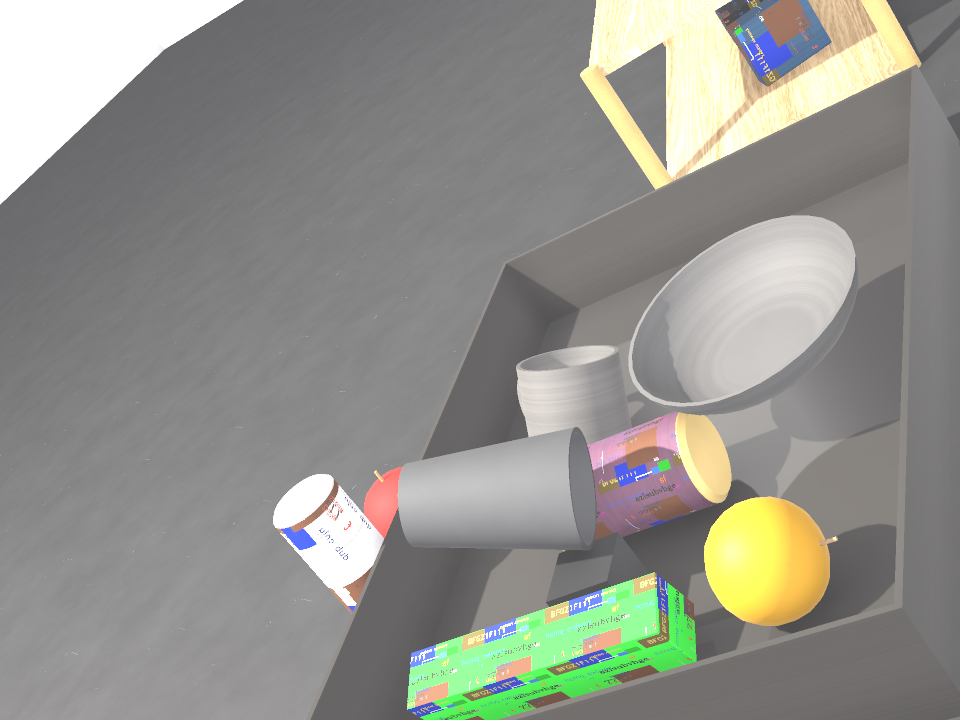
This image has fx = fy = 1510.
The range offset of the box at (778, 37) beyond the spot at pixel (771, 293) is 44.7 centimeters.
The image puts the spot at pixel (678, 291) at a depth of 105.6 centimeters.
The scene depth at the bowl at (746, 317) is 103.8 centimeters.
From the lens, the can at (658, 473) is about 96.7 centimeters away.
